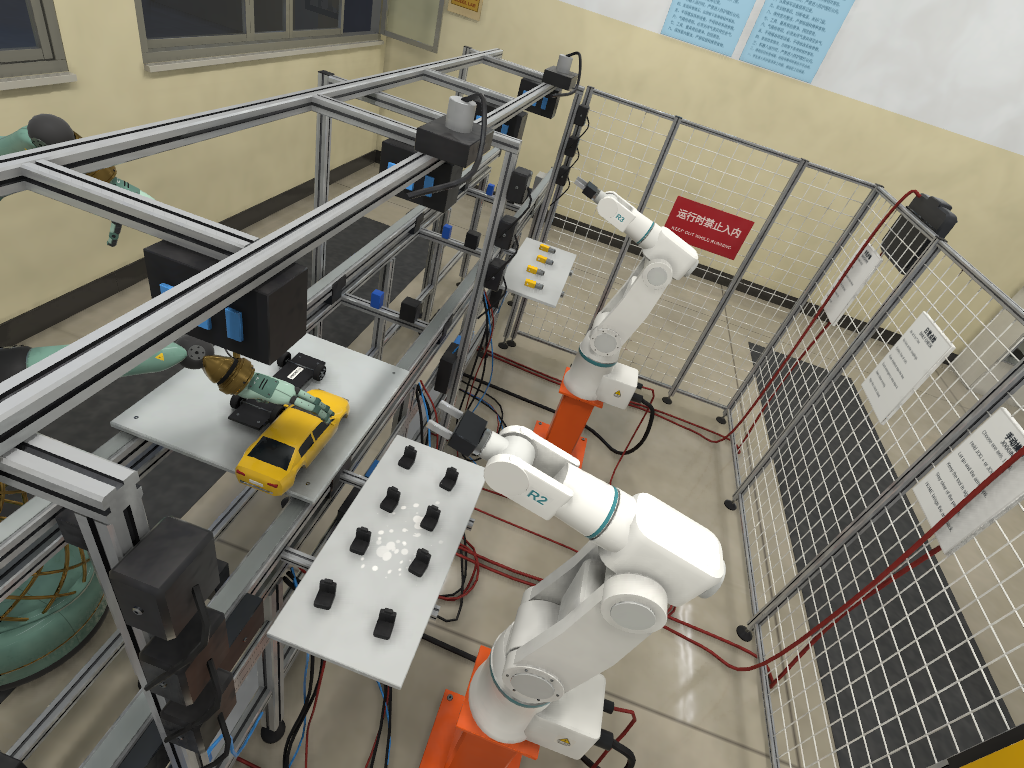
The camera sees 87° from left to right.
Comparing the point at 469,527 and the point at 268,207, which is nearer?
the point at 469,527

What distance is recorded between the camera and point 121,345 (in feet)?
1.407

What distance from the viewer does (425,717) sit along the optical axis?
1.523m

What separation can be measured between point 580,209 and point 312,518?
13.204 feet

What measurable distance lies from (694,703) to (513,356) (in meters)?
1.823

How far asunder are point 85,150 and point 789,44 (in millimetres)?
4275

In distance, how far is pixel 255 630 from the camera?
2.809 feet

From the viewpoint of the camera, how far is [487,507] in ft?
7.051

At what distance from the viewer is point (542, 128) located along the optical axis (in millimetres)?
4282

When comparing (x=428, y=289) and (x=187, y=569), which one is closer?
(x=187, y=569)

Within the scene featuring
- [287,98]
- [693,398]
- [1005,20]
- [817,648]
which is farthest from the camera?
[1005,20]

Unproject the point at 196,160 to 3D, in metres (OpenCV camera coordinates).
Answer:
(-1.615, -1.144, 2.764)

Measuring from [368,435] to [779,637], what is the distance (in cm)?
177.1

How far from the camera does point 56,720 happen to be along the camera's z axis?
3.558ft

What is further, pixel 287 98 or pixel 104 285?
pixel 104 285

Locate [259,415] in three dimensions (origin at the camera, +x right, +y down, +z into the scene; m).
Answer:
(-0.501, 0.063, 1.072)

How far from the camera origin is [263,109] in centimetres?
95.0

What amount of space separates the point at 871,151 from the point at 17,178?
470.4 cm

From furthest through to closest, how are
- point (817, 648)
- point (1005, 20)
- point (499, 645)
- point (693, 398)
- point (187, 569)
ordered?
point (1005, 20) → point (693, 398) → point (817, 648) → point (499, 645) → point (187, 569)

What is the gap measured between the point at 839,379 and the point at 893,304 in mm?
2222

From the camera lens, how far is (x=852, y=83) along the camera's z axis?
3650 millimetres

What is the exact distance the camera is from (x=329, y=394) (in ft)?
3.762

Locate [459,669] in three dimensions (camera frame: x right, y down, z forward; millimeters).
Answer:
(-160, 871, 1646)
